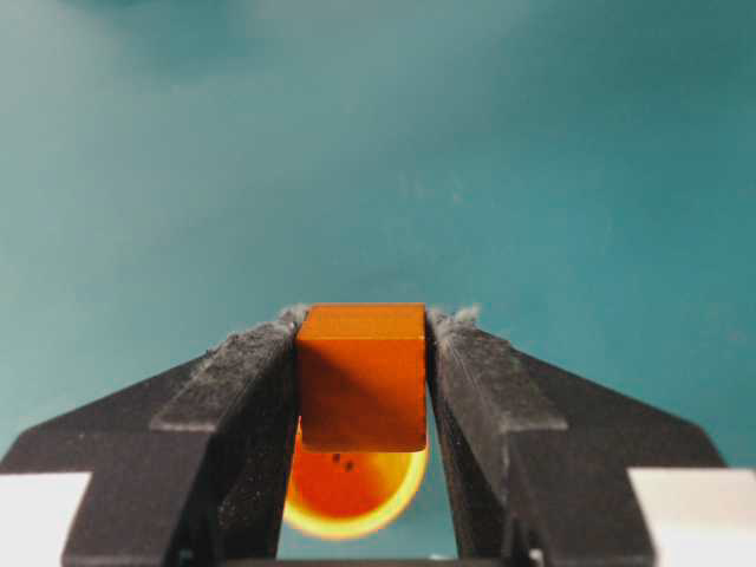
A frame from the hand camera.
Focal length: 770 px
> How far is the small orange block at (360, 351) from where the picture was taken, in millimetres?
145 millimetres
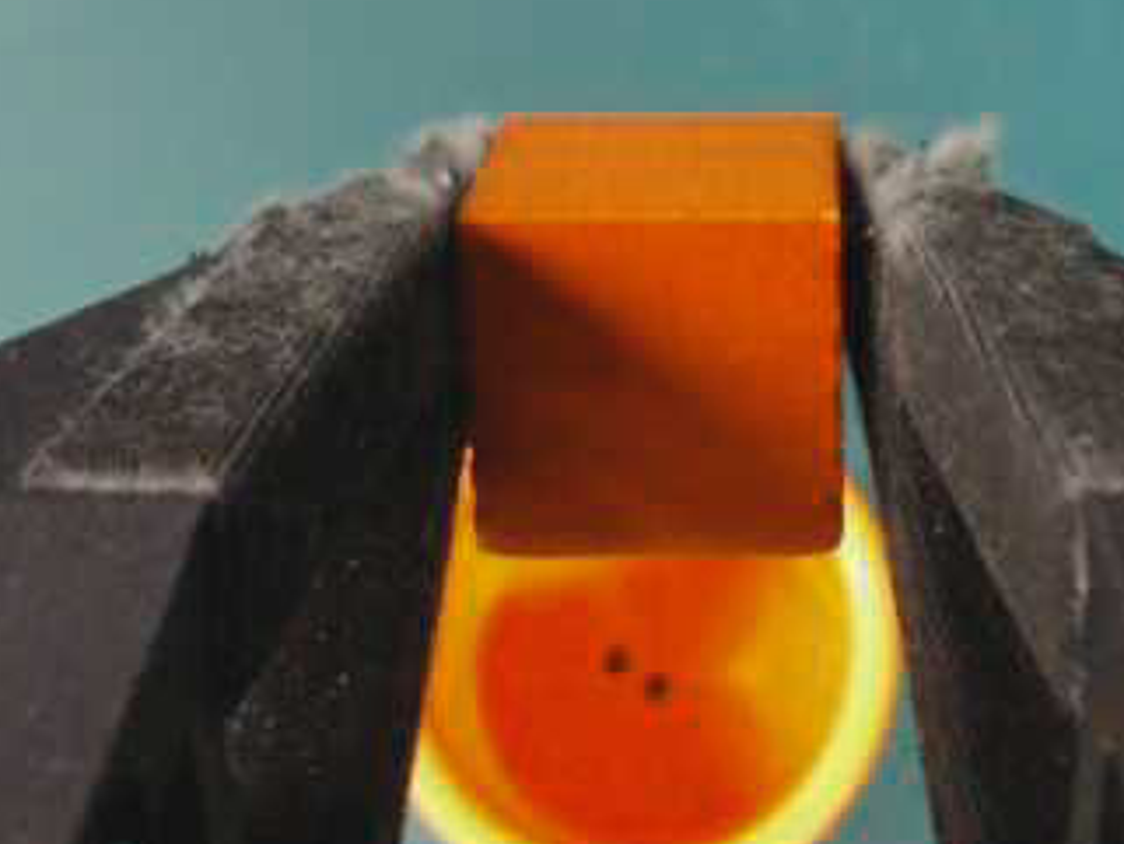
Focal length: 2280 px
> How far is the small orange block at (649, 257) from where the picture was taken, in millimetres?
145 millimetres
